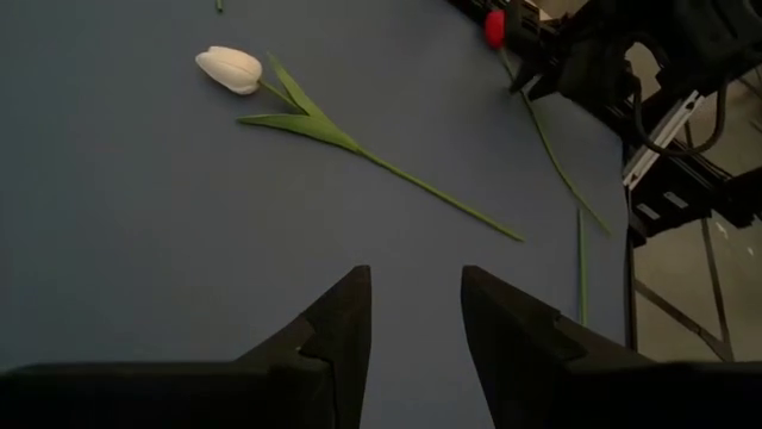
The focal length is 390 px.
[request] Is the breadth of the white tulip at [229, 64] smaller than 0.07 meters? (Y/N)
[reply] Y
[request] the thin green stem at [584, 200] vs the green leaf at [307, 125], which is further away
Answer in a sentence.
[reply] Given the thin green stem at [584, 200] and the green leaf at [307, 125], the farther one from the lens is the thin green stem.
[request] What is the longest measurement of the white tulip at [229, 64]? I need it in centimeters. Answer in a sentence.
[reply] The longest side of the white tulip at [229, 64] is approximately 4.7 centimeters.
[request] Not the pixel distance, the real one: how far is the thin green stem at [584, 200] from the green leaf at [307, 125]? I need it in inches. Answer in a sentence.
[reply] The estimated distance from the green leaf at [307, 125] to the thin green stem at [584, 200] is 13.8 inches.
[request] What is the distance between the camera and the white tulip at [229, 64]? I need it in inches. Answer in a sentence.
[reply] From where the picture was taken, the white tulip at [229, 64] is about 11.8 inches away.
